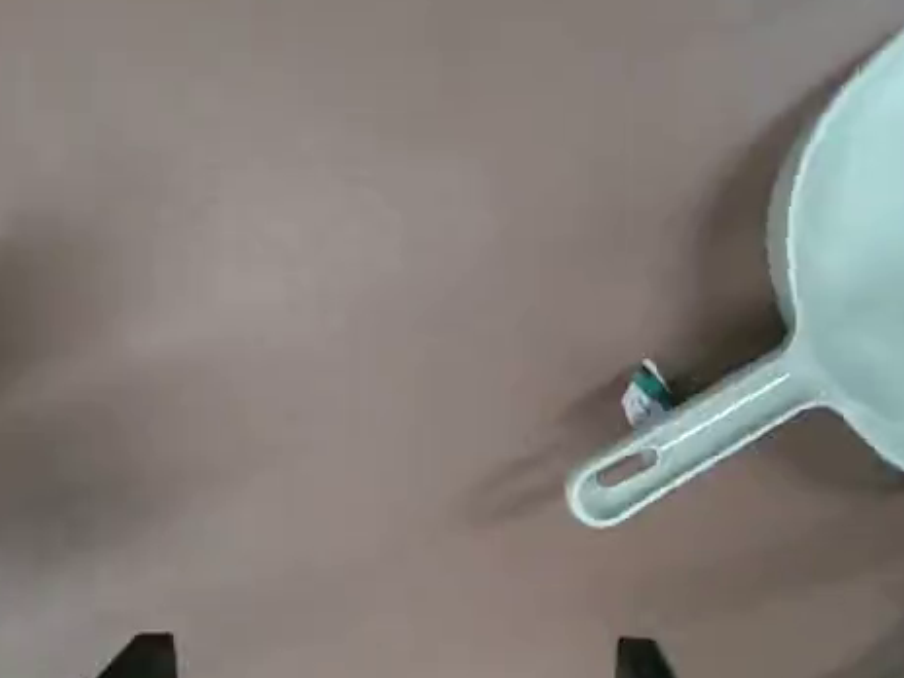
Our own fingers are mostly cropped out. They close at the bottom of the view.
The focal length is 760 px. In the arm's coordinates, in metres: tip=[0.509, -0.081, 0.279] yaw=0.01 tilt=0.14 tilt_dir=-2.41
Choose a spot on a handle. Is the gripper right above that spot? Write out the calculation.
Handle: pixel (756, 398)
Spot straight below the gripper: (486, 387)
Offset right in the picture ~ 0.135 m
Offset up in the picture ~ 0.006 m
Picture right, in the arm's axes = (cos(yaw), sin(yaw)) = (cos(0.01), sin(0.01)) = (1.000, 0.010)
Picture up, in the arm's axes = (-sin(yaw), cos(yaw)) = (-0.010, 1.000)
Move = offset right * picture right + offset up * picture up = 0.135 * (1.000, 0.010) + 0.006 * (-0.010, 1.000) = (0.135, 0.007) m
New position = tip + move = (0.509, -0.081) + (0.135, 0.007) = (0.644, -0.074) m
Length of the move = sqrt(0.135**2 + 0.007**2) = 0.135 m
Lined up (within 0.02 m)? 0.135 >= 0.02, so no
